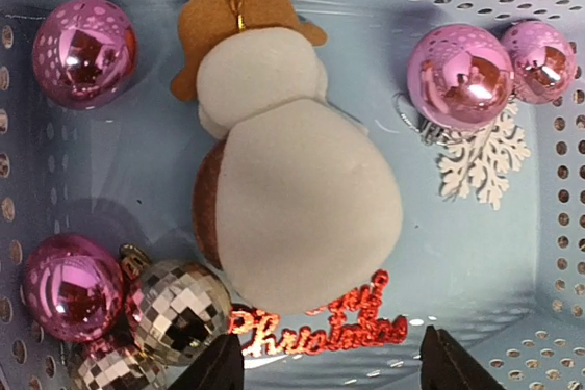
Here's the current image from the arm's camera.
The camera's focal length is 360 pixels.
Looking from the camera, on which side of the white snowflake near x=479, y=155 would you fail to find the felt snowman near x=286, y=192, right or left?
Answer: right
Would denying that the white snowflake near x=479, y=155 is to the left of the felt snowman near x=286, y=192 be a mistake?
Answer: no
